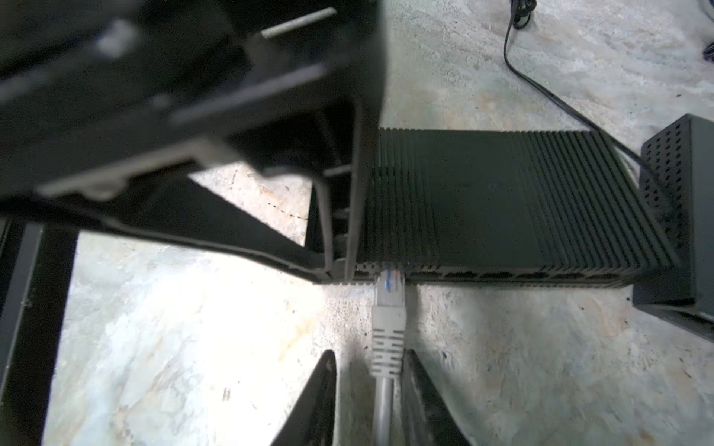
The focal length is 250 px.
spatial distance the port at [389, 270] to the spot at [407, 186] (centimeters) = 3.5
the spot at [407, 186] depth from viewpoint (centimeters) = 10.9
nearest pick (the spot at [663, 135], the port at [389, 270]) = port at [389, 270]
straight-line distance the spot at [224, 225] to the grey plug at [388, 294] (centimeters) = 6.0
the grey plug at [388, 294] depth (centimeters) = 9.6
depth of the spot at [224, 225] (centimeters) = 6.4
